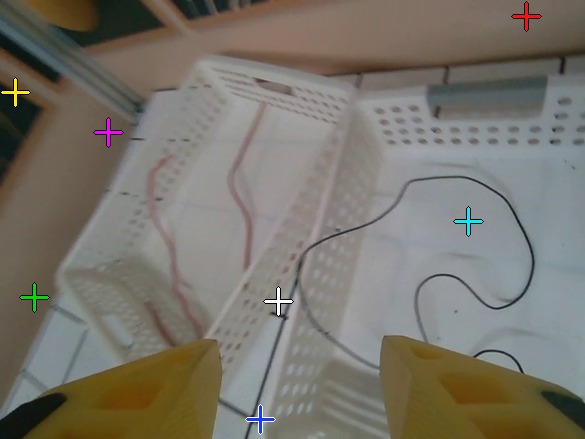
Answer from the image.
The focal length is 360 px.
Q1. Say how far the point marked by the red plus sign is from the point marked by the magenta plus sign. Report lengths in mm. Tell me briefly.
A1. Looks like 659 mm.

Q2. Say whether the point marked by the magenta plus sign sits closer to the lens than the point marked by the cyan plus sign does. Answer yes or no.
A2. no

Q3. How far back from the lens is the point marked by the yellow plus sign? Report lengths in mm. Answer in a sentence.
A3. The point marked by the yellow plus sign sits about 552 mm away.

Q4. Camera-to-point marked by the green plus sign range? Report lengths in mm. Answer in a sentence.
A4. The camera is 595 mm from the point marked by the green plus sign.

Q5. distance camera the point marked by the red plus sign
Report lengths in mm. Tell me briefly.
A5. About 313 mm.

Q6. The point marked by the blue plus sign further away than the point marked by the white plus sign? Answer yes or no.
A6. no

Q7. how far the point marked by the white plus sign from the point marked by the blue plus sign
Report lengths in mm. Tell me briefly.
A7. Straight line: 133 mm.

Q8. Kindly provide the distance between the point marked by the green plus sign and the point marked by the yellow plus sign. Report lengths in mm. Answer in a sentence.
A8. They're about 328 mm apart.

